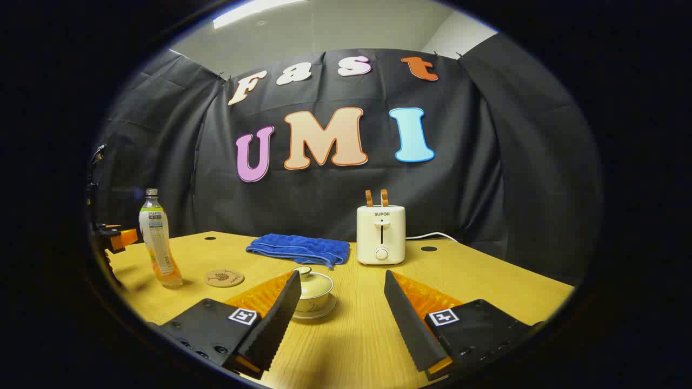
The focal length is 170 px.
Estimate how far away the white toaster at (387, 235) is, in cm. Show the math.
Actual size ≈ 12.5 cm
Opposite edges: (357, 235), (405, 235)
Size in pixels = 405 - 357 = 48 px
Distance from the camera = focal length × actual size / size in pixels = 170 × 12.5 / 48 = 44.3 cm
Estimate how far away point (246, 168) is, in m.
0.840
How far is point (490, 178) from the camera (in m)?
0.560
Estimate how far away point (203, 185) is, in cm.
79.1
